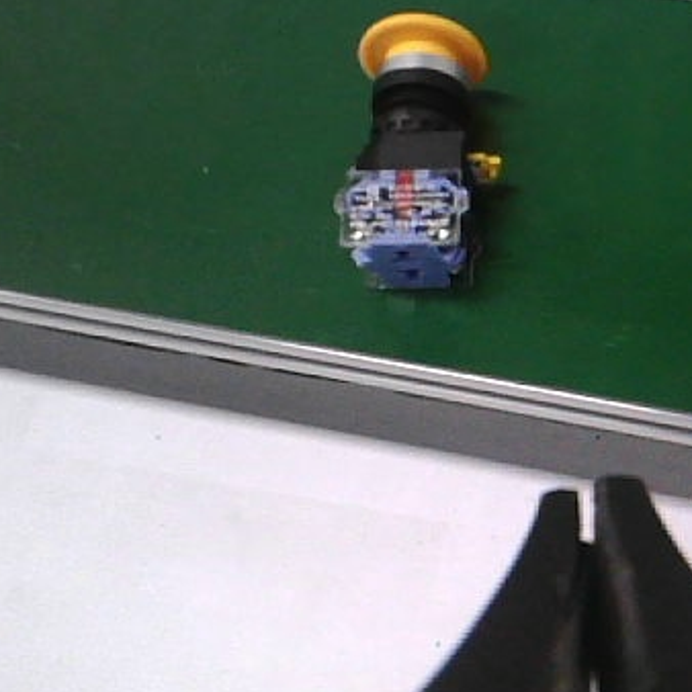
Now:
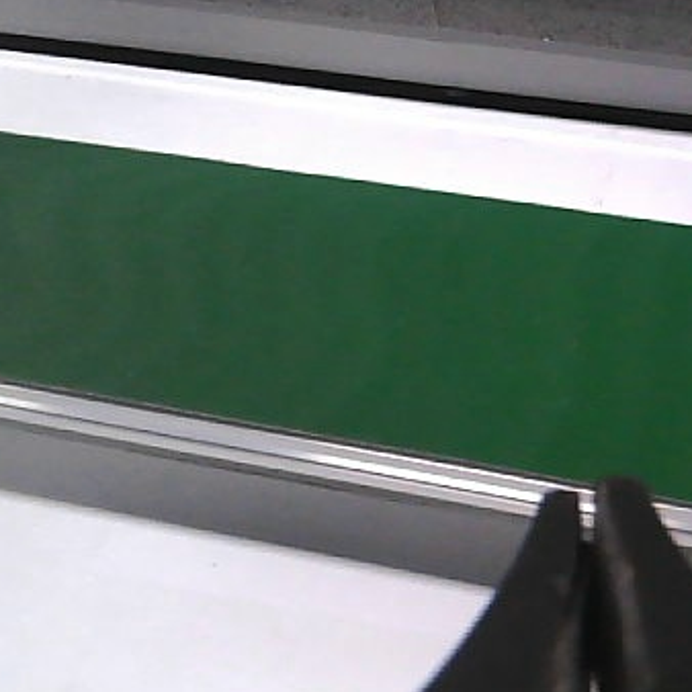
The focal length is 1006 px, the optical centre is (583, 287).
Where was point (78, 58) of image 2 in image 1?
out of view
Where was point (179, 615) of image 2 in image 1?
[125, 498]
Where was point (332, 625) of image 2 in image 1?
[295, 505]
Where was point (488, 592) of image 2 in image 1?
[465, 460]
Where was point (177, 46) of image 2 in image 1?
out of view
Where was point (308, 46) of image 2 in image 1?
out of view
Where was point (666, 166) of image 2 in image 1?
out of view
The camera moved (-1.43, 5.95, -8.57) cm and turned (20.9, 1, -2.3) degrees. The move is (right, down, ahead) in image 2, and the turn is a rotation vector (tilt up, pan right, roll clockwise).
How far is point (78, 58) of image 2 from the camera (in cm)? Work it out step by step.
Same point in image 1: out of view, so can't triangulate
Depth: about 69.2 cm
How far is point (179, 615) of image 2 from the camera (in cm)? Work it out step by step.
Same point in image 1: (125, 498)
Lens distortion: small
With the camera's turn undone = (125, 498) rotated by (-20.9, -1, 2.3) degrees = (10, 914)
Parallax in y = 914 - 615 = 299 px
Pixels from centre = 914 - 287 = 627 px
Depth = (focal length * move down - pixels from centre * move ahead) / parallax = (1006 * 5.95 - 627 * (-8.57)) / 299 = (5985.7 - (-5373.39)) / 299 = 11359.09 / 299 = 38.0 cm
